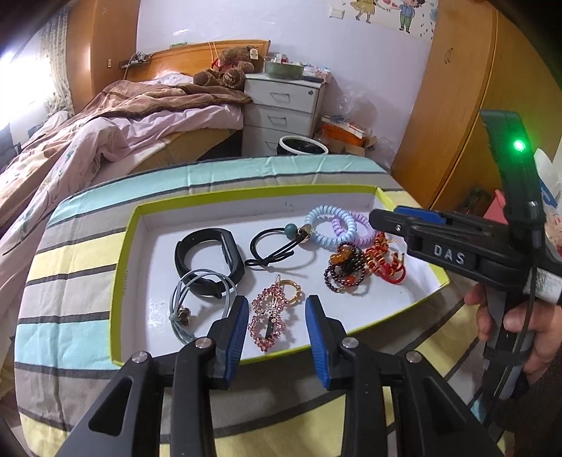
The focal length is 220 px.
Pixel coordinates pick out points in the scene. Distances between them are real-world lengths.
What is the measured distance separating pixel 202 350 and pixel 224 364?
0.40 inches

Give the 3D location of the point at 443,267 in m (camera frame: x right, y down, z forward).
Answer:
(0.095, 0.012, 0.098)

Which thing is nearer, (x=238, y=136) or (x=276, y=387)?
(x=276, y=387)

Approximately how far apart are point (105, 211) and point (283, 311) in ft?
0.83

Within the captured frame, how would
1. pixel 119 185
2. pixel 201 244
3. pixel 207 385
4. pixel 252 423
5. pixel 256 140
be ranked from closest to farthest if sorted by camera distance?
pixel 207 385 → pixel 252 423 → pixel 201 244 → pixel 119 185 → pixel 256 140

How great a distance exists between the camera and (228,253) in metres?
0.17

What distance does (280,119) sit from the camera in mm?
1020

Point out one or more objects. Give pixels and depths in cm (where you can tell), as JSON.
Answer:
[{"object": "pink beaded hair clip", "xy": [270, 316], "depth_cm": 15.6}, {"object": "green-rimmed tray", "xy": [121, 267], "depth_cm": 13.7}, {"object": "striped desk", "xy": [67, 338]}, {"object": "black band", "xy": [211, 257]}, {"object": "light blue coil tie", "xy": [330, 229]}]

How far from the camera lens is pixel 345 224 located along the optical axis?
233 millimetres

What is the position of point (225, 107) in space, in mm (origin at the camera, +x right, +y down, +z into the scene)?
(-252, -658, 851)

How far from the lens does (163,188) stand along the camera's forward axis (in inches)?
9.63

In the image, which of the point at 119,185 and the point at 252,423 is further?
the point at 119,185

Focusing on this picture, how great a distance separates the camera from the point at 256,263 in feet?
0.60

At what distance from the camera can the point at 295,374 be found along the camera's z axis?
0.433 ft

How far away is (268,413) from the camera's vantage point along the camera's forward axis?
0.11 metres

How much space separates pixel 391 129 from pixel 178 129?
1.37 metres

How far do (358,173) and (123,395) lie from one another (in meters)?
0.38

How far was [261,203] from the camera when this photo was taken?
0.731 feet
